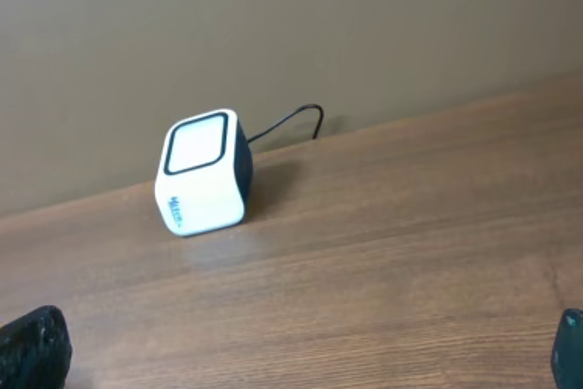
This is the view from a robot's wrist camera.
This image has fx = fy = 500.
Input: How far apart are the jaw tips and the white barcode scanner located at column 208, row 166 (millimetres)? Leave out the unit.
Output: 429
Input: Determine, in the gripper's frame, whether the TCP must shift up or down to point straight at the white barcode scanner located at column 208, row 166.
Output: down
